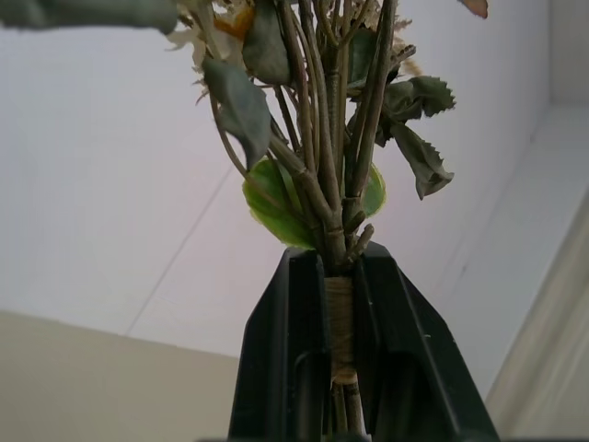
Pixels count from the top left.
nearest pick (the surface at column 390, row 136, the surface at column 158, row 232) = surface at column 390, row 136
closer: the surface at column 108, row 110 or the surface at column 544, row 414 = surface at column 108, row 110
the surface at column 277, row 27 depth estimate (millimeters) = 90
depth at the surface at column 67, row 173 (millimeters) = 472
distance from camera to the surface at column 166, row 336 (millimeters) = 669
